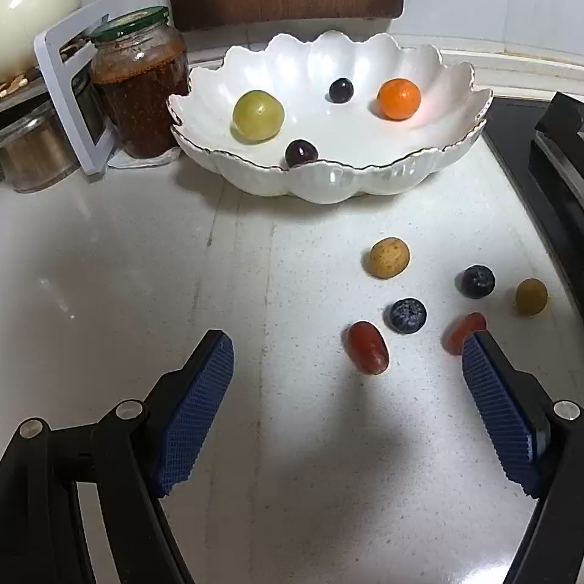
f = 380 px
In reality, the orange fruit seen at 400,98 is 44 mm wide.
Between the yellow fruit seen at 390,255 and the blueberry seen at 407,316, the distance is 41 mm.
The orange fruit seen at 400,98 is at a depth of 350 mm.
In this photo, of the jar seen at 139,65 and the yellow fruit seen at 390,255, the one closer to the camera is the yellow fruit.
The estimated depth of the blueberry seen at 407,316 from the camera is 213 mm.
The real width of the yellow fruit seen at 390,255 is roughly 27 mm.
